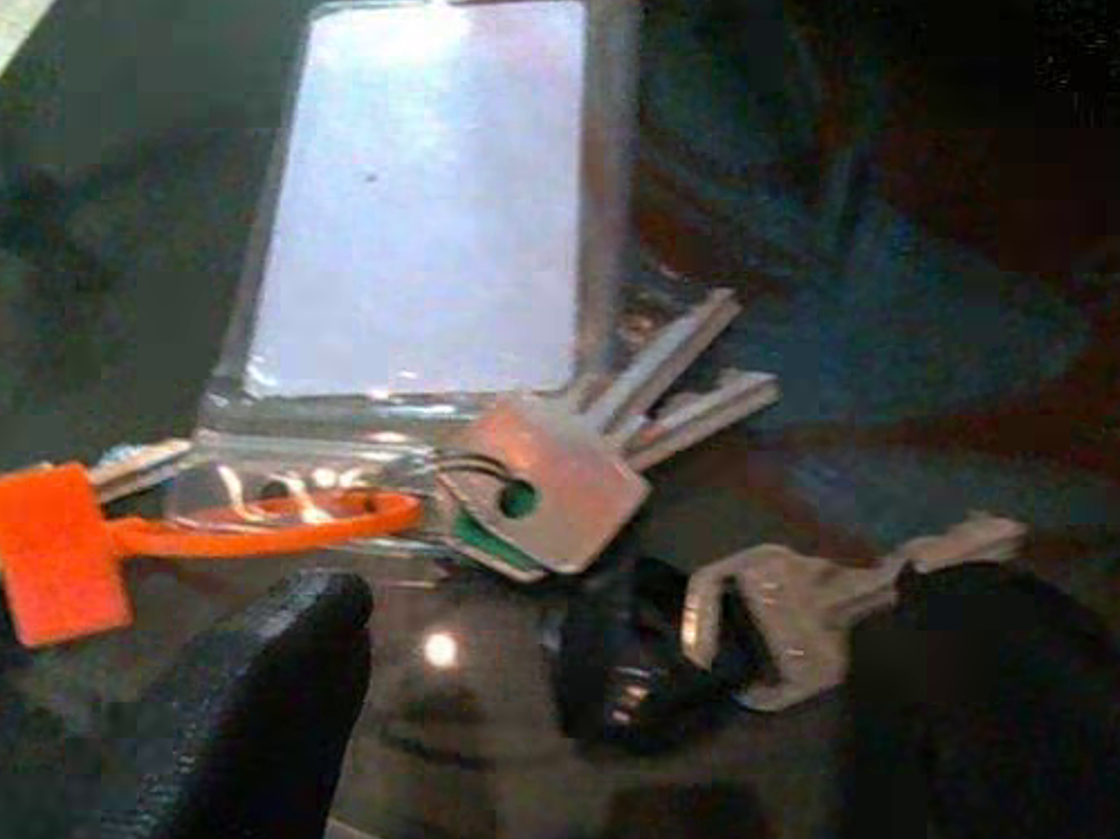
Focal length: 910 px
In a swap of the silver key at <564, 449> and the orange tag at <41, 517>, is the silver key at <564, 449>'s trip across the image toward the right or left? left
Which side edge of the image is the orange tag at <41, 517> close to, right or left? left
